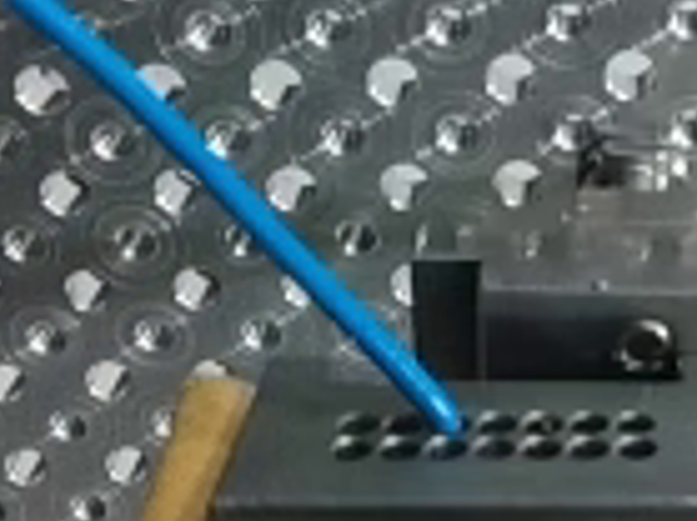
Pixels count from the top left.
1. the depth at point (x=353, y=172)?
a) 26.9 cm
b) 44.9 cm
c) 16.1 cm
a
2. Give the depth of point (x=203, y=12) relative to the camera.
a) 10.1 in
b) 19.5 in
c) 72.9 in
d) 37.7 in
a
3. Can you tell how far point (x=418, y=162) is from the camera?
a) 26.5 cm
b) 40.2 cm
a
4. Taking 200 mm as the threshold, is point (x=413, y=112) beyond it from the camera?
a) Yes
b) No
a
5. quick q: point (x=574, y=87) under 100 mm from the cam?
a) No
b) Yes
a
